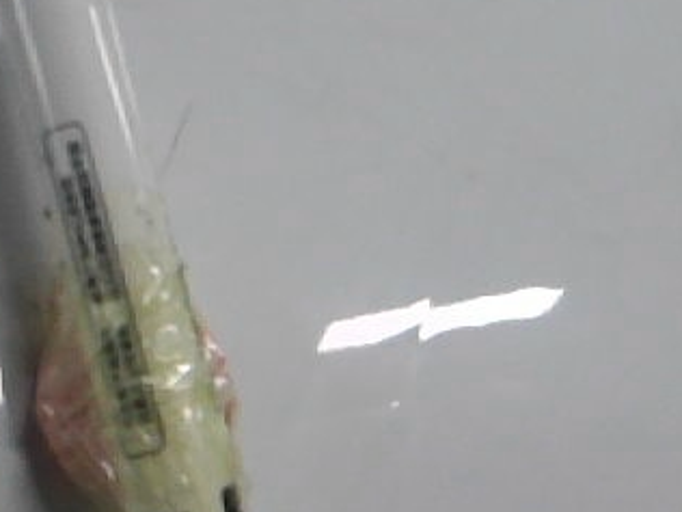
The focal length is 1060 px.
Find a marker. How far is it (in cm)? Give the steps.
Location: (171, 443)
Endpoints: (105, 429), (219, 399)
Span in pixels = sqrt((219 - 105)^2 + (429 - 399)^2) = 118 px
Physical span ≈ 1.6 cm
Depth = focal length * physical span / span in pixels = 1060 * 1.6 / 118 = 14.4 cm
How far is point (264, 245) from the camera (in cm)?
18.1
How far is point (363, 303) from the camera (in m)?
0.19
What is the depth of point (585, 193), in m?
0.22
